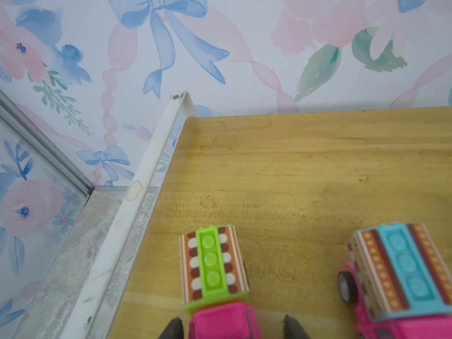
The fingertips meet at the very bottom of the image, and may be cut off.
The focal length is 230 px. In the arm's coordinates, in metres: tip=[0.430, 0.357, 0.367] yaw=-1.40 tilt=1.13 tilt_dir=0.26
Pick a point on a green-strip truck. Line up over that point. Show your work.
Green-strip truck: at (221, 328)
Going straight down, the gripper lands at: (230, 330)
Error right in the image ≈ 0.001 m
Error up in the image ≈ -0.002 m
Image right, in the arm's axes = (cos(yaw), sin(yaw)) = (cos(-1.40), sin(-1.40)) = (0.170, -0.985)
Image up, in the arm's axes = (-sin(yaw), cos(yaw)) = (0.985, 0.170)
Move = error right × image right + error up × image up = 0.001 × (0.170, -0.985) + (-0.002) × (0.985, 0.170) = (-0.002, -0.001) m
Goal = tip + move = (0.430, 0.357) + (-0.002, -0.001) = (0.428, 0.356) m
Length of the move = √((-0.002)² + (-0.001)²) = 0.002 m
Lined up before the move (within 0.02 m)? 0.002 < 0.02, so yes
